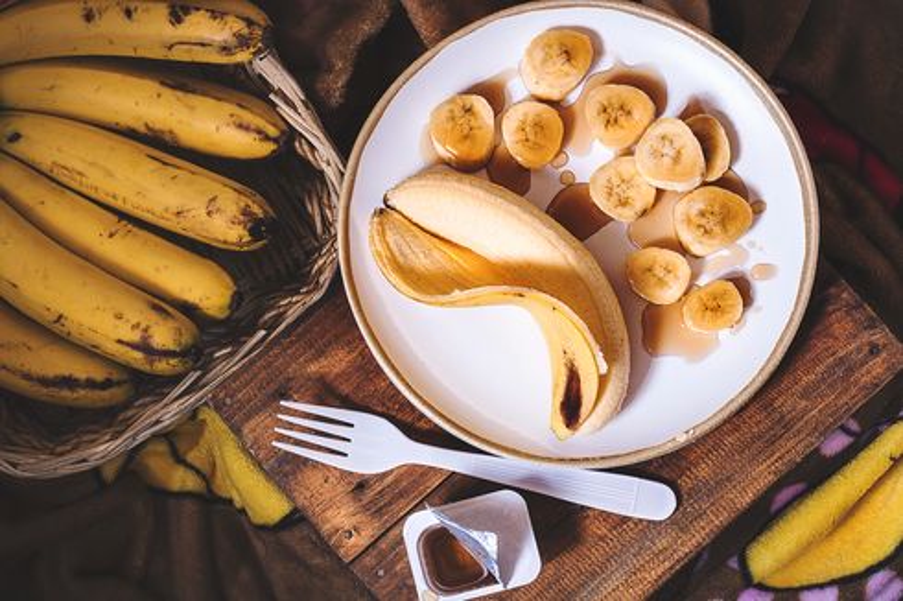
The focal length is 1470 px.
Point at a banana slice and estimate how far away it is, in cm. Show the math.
Pixel: (463, 131)
Edges: (459, 94), (469, 170)
Apparent size = √((469 - 459)² + (170 - 94)²) = 77 px
True size ≈ 3.1 cm
Depth = focal length × true size / apparent size = 1470 × 3.1 / 77 = 59.2 cm
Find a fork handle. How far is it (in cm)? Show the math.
Pixel: (561, 482)
Edges: (413, 454), (675, 506)
Apparent size = √((675 - 413)² + (506 - 454)²) = 267 px
True size ≈ 11.0 cm
Depth = focal length × true size / apparent size = 1470 × 11.0 / 267 = 60.6 cm
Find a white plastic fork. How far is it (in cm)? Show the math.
Pixel: (520, 474)
Edges: (277, 430), (675, 504)
Apparent size = √((675 - 277)² + (504 - 430)²) = 405 px
True size ≈ 16.8 cm
Depth = focal length × true size / apparent size = 1470 × 16.8 / 405 = 61.0 cm
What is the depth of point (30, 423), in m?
0.61
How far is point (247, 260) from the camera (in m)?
0.64
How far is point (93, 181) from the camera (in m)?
0.58
